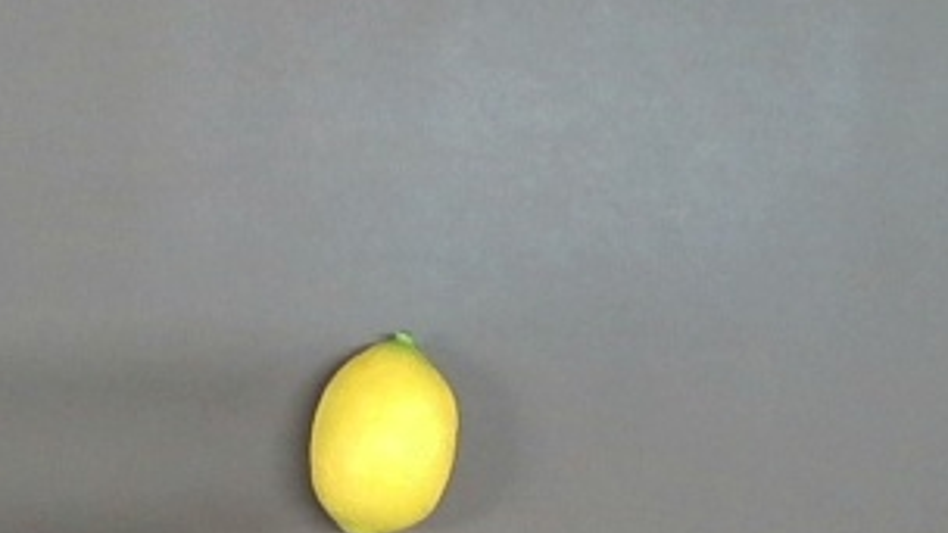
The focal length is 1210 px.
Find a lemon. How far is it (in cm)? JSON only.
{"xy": [382, 431], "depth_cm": 51.5}
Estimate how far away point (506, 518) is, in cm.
57.4
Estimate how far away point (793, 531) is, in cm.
57.2
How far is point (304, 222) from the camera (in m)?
0.565
